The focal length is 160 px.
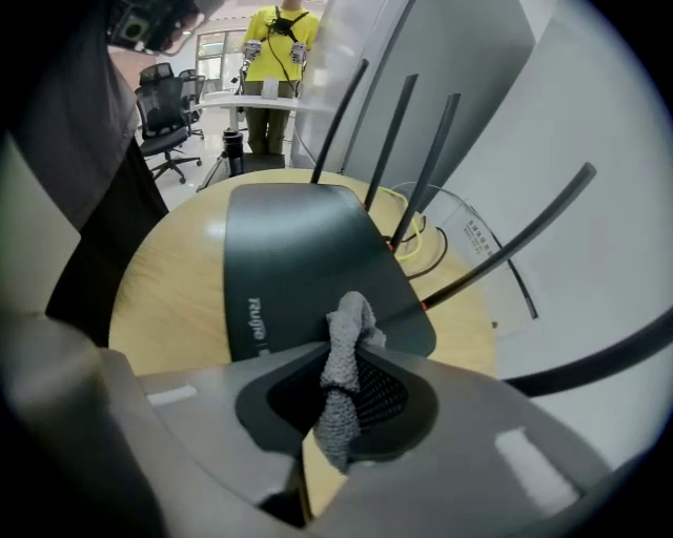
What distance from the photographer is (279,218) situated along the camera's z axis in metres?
0.155

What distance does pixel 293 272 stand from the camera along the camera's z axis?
0.421 ft

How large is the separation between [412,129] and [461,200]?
0.747 ft

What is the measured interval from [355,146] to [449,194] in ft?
0.904

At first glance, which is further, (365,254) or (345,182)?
(345,182)

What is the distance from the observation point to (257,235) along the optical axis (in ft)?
0.447

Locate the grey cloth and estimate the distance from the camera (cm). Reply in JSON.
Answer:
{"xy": [346, 321], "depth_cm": 10.7}

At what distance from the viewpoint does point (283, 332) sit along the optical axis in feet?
0.335

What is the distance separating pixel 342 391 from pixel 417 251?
253 mm

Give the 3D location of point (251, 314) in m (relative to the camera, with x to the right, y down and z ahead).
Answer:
(-0.061, 0.034, 0.102)

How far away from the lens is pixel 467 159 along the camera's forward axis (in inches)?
11.23

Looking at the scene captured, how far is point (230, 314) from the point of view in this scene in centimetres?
9.7

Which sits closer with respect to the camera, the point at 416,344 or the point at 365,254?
the point at 416,344

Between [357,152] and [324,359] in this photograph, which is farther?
[357,152]

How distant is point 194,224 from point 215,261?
0.252ft

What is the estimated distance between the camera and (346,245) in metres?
0.161

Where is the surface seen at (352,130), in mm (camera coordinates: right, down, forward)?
(33, -310, 296)

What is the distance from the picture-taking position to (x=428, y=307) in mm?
154
